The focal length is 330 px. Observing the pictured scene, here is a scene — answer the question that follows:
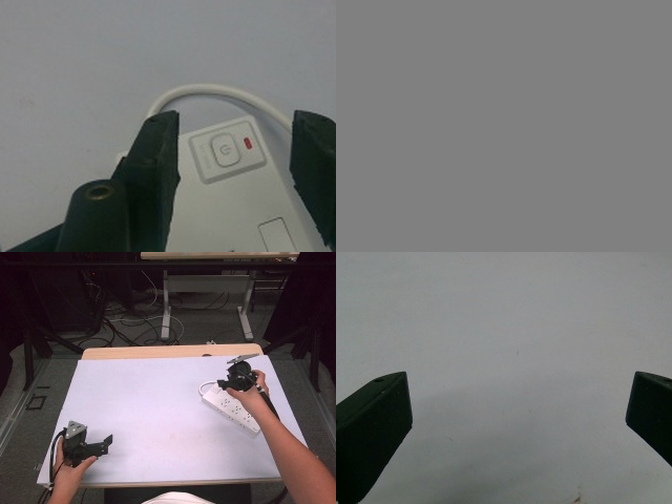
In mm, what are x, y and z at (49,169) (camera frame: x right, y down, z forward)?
(-73, 27, 214)

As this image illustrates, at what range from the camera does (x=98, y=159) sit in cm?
21.4

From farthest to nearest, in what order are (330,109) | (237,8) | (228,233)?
1. (237,8)
2. (330,109)
3. (228,233)

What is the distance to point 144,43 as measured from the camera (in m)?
0.252

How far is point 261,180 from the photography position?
17.3cm

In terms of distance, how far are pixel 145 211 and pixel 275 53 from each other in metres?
0.198

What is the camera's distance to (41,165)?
8.47 inches

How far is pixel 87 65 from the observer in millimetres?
247

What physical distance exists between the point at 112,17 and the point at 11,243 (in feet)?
0.570

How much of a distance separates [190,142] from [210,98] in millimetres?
51

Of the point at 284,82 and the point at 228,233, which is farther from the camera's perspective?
the point at 284,82

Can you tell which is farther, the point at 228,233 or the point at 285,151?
the point at 285,151

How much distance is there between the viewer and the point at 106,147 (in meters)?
0.217

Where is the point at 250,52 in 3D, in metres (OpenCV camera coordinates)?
(0.063, -0.056, 0.241)

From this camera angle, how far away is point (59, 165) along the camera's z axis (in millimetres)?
215

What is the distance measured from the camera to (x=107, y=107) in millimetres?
230

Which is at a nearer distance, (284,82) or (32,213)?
(32,213)

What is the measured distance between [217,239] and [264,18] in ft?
0.581

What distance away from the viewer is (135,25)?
0.856ft

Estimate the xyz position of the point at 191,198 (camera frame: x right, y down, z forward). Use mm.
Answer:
(13, 38, 173)

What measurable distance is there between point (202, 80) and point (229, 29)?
5.3cm

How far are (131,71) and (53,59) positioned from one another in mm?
60

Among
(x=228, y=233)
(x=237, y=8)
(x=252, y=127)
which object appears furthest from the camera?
(x=237, y=8)
